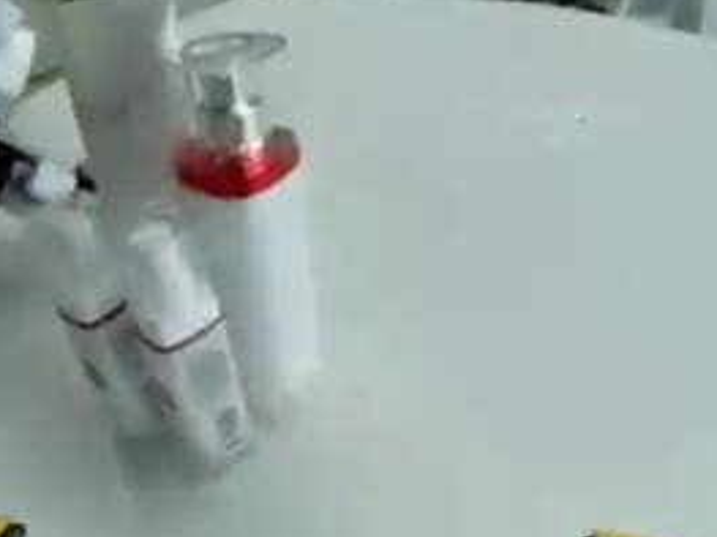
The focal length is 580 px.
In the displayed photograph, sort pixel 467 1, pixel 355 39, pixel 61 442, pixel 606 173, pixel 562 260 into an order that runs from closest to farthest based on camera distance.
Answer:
pixel 61 442, pixel 562 260, pixel 606 173, pixel 355 39, pixel 467 1

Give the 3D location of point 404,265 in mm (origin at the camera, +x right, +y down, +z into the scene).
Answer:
(29, -2, 353)

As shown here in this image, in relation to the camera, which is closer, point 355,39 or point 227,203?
point 227,203

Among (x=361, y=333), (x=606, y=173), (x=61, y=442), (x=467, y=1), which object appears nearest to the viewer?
(x=61, y=442)

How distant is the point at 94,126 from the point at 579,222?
1.048 ft

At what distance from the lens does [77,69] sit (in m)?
0.193

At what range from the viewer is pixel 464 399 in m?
0.269

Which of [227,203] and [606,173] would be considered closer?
[227,203]

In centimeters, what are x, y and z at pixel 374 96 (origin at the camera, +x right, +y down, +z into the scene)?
(2.0, -17.9, 58.5)

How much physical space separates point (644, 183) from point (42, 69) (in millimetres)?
3749

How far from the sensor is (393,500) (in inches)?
8.89

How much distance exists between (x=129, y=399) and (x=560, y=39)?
2.616 ft

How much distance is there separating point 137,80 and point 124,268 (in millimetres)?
70

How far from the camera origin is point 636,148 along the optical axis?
0.485m

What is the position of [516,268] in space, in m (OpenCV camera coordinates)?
(0.098, 0.000, 0.348)

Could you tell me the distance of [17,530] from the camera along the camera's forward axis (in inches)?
3.47

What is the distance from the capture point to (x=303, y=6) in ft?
3.218

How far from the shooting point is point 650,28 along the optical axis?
0.887m

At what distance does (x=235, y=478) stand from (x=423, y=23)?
80.0 centimetres

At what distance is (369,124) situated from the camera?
52.8cm

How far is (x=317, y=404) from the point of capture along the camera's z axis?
0.878ft

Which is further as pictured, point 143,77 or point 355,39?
point 355,39

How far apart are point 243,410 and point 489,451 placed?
0.360 ft
